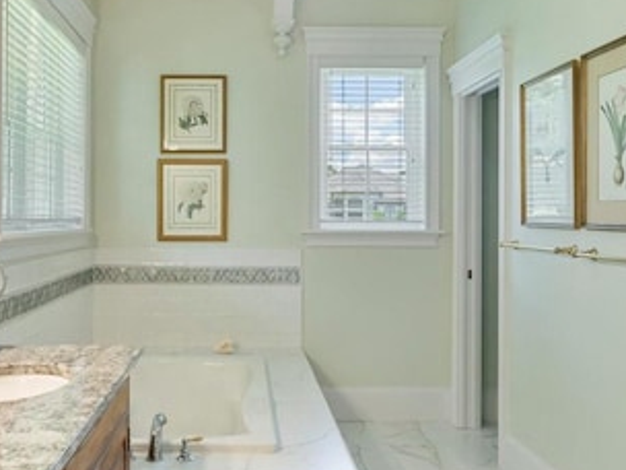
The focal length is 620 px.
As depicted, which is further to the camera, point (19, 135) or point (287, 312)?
point (287, 312)

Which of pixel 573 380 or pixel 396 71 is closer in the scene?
pixel 573 380

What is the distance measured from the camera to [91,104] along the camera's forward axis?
350cm

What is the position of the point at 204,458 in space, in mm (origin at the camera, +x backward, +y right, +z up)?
(-2096, -377, -760)

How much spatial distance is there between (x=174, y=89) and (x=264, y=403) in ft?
6.25

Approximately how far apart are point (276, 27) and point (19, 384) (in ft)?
8.58

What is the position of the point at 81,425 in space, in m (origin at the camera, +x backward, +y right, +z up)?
(-1.18, -0.46, -0.37)

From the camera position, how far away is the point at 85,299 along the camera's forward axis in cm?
339

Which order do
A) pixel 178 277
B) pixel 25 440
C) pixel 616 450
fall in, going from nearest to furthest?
pixel 25 440 → pixel 616 450 → pixel 178 277

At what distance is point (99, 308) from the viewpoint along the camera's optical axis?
3.58 m

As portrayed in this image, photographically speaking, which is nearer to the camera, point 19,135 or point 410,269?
point 19,135

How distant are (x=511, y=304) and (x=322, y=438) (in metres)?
1.31

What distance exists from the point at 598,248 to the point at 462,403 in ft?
5.55

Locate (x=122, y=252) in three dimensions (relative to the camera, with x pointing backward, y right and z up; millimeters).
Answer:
(-3594, -1143, -104)

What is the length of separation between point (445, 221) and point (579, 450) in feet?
5.28

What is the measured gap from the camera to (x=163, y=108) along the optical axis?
3.58 meters

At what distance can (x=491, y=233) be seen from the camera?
13.0 feet

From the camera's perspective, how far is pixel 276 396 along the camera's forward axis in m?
2.84

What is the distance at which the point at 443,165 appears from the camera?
3.83 metres

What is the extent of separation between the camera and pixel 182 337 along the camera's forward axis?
3635mm

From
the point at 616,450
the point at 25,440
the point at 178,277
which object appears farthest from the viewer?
the point at 178,277

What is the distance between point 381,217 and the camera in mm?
3820

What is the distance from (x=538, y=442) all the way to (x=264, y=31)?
258 cm
